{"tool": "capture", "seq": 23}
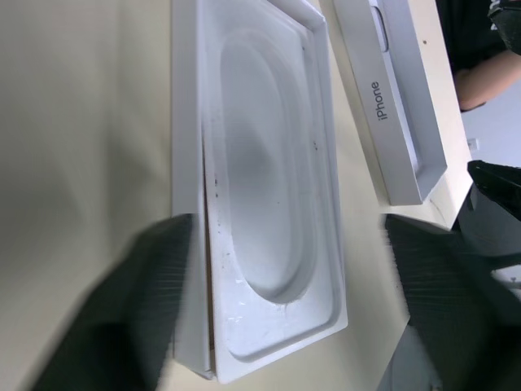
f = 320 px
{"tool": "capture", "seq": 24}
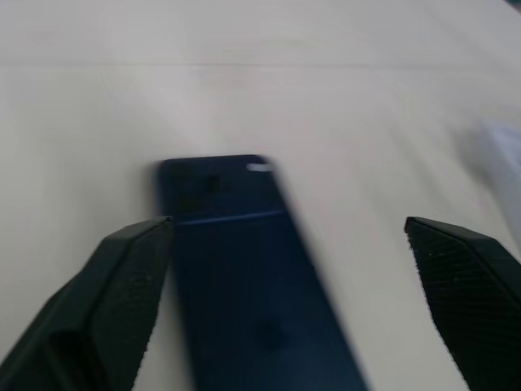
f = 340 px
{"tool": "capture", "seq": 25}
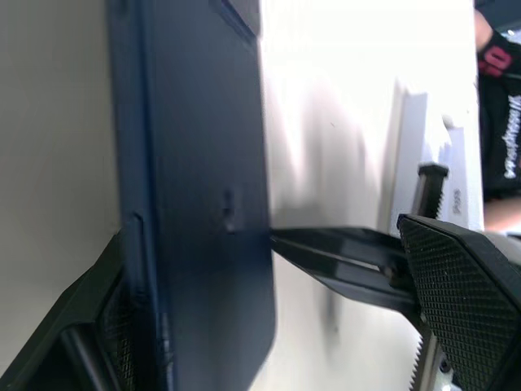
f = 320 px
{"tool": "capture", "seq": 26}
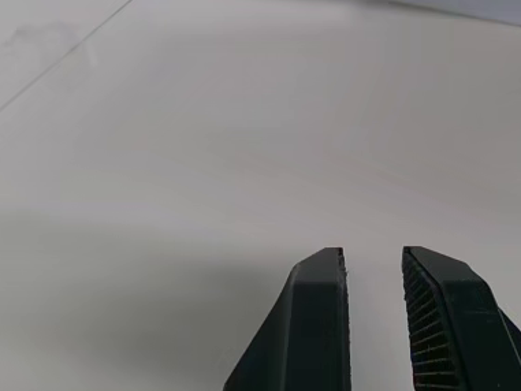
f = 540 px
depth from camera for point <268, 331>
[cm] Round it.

7 centimeters

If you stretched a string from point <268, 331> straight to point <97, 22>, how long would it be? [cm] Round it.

20 centimeters

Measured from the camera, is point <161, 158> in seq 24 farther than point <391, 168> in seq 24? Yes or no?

no

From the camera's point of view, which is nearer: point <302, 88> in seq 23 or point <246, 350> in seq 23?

point <246, 350> in seq 23

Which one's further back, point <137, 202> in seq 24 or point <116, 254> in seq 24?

point <137, 202> in seq 24

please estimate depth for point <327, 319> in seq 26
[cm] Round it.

7 centimeters

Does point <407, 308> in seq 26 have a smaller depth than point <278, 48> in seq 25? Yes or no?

yes

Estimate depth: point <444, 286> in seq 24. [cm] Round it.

8 centimeters

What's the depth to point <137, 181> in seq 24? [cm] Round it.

16 centimeters

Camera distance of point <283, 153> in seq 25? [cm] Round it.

14 centimeters

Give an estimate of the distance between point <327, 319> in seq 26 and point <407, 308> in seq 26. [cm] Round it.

2 centimeters

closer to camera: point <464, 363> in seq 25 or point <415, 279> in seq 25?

point <464, 363> in seq 25

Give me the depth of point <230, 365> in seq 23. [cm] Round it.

10 centimeters

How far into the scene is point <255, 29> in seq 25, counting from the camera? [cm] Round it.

13 centimeters

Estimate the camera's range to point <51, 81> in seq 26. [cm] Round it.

22 centimeters

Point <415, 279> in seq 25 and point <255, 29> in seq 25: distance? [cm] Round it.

11 centimeters

